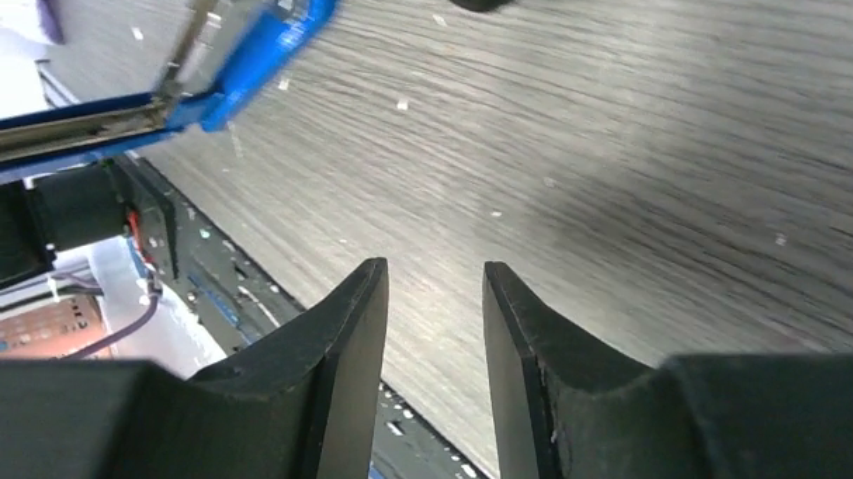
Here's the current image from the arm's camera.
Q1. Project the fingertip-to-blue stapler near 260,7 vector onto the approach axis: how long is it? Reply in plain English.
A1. Estimated 10.5 cm.

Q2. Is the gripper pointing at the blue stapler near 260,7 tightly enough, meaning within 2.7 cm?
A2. no

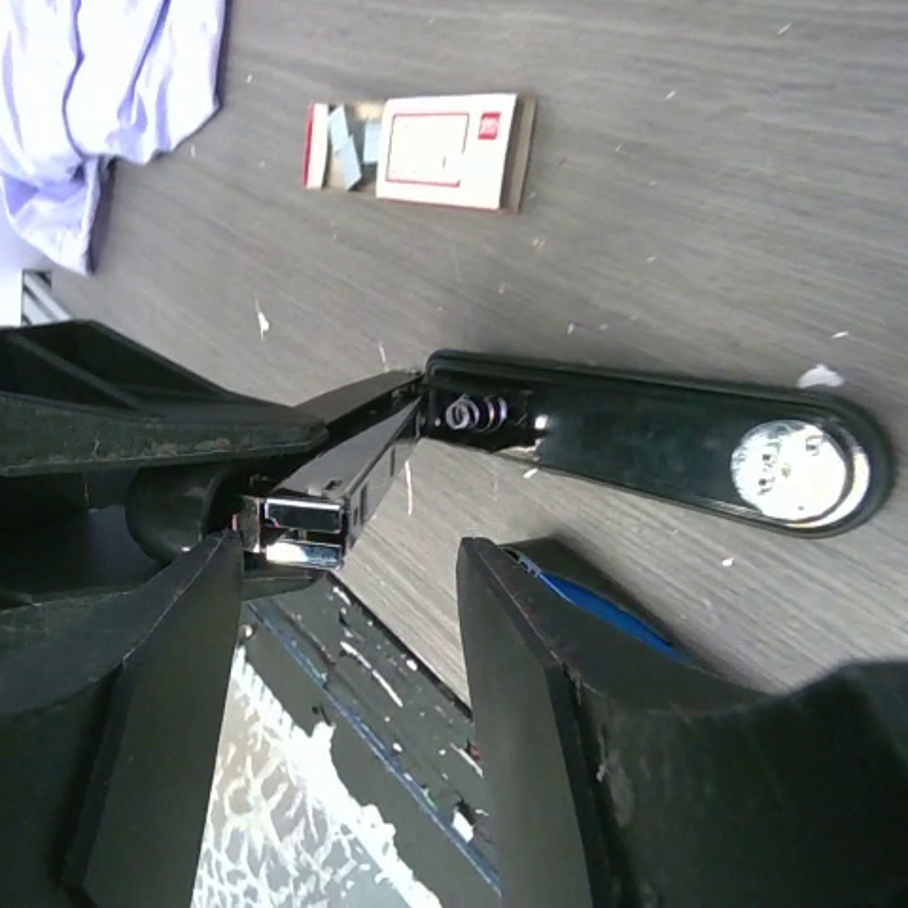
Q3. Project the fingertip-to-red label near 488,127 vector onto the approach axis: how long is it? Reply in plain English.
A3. Estimated 17.9 cm.

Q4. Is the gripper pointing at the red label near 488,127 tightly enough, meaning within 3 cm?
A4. no

